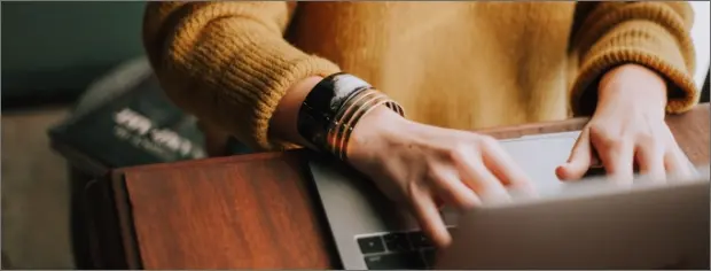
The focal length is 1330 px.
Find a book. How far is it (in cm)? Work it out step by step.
Pixel: (127, 126)
Opposite edges: (49, 133), (196, 121)
Apparent size = sqrt((196 - 49)^2 + (133 - 121)^2) = 147 px
Actual size: about 17.0 cm
Depth = focal length * actual size / apparent size = 1330 * 17.0 / 147 = 153.8 cm
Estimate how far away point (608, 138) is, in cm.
88.1
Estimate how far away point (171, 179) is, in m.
0.849
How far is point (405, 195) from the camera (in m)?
0.839
